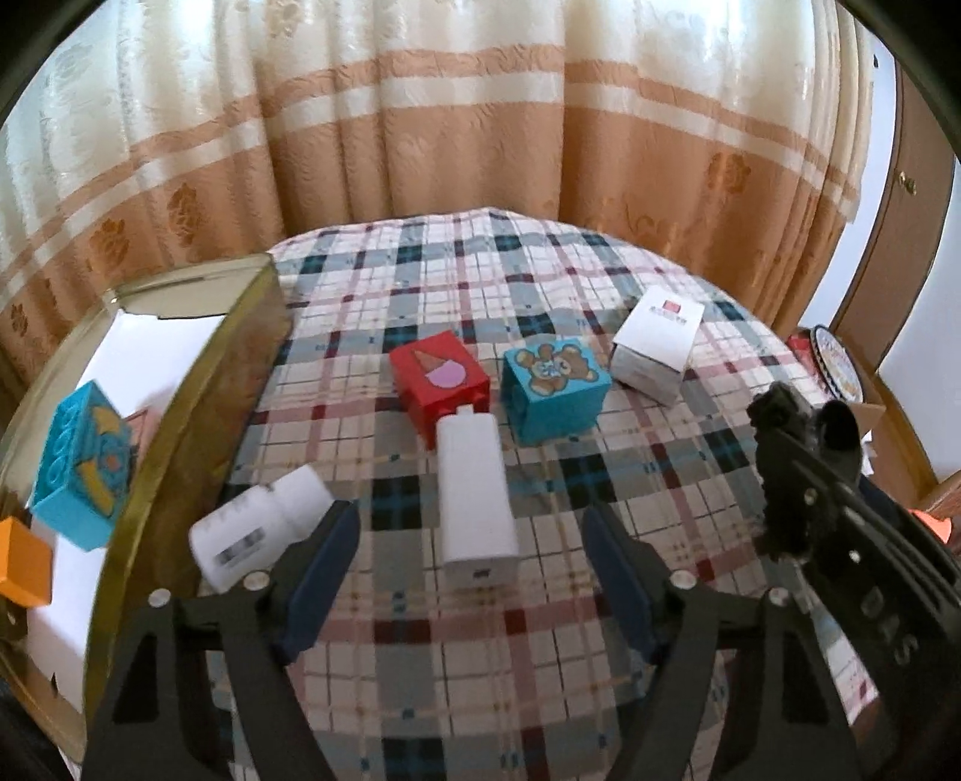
For this image, determine the depth of the red cube.
A. 9 centimetres
B. 3 centimetres
C. 15 centimetres
D. 6 centimetres
=> C.
how wide would u say the blue box located at column 555, row 386 is
A. 5 centimetres
B. 2 centimetres
=> A.
Need depth of the blue box located at column 555, row 386 from the camera.
A. 25 centimetres
B. 15 centimetres
=> B.
How far does the camera sit from the white box located at column 655, row 337?
A. 8 centimetres
B. 17 centimetres
=> B.
